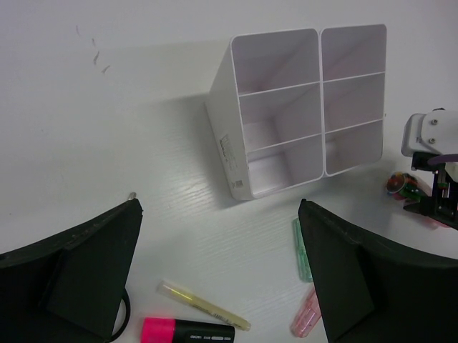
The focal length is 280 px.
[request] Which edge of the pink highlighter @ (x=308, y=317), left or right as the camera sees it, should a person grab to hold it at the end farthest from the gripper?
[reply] Right
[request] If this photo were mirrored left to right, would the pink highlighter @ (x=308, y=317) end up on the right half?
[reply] No
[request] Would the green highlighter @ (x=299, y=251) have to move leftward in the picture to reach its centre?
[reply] Yes
